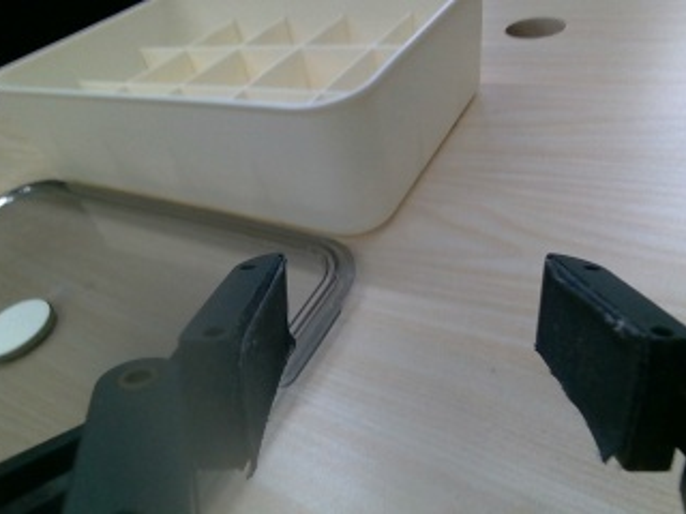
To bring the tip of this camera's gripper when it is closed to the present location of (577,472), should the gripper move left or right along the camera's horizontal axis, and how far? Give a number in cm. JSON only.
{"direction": "right", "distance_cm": 5.5}

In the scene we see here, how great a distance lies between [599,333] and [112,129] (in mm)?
268

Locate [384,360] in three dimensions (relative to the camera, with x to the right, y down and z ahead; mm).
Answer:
(17, 41, 181)

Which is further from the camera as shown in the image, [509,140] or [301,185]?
[509,140]

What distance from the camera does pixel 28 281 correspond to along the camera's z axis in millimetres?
275

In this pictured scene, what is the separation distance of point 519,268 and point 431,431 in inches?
3.34

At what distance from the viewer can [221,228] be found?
26.8cm

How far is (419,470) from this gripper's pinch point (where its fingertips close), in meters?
0.072

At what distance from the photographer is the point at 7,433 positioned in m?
0.197

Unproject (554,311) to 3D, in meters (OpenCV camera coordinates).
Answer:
(0.042, 0.011, 0.090)

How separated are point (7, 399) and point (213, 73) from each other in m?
0.235

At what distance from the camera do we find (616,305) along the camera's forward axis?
73 millimetres

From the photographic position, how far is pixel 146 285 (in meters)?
0.247

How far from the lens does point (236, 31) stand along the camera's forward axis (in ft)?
1.359

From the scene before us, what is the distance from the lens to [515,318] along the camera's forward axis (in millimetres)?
182

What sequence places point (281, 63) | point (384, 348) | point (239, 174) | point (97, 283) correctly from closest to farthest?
point (384, 348)
point (239, 174)
point (97, 283)
point (281, 63)

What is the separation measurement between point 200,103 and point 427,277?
0.127 meters

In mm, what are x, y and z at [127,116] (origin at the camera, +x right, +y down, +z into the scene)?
(-111, -73, 247)

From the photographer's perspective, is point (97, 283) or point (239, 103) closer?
point (239, 103)

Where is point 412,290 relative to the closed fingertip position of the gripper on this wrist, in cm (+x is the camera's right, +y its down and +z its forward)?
(1.5, 0.8, 9.4)

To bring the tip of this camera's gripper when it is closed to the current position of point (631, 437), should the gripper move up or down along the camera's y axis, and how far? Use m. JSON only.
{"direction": "down", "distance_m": 0.022}

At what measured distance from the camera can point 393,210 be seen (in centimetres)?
23.9

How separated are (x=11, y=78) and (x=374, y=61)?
24.9 cm

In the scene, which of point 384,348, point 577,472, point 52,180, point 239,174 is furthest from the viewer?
point 52,180

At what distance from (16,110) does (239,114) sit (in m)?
0.193

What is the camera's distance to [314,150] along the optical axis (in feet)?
0.658

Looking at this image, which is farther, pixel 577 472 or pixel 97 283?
pixel 97 283
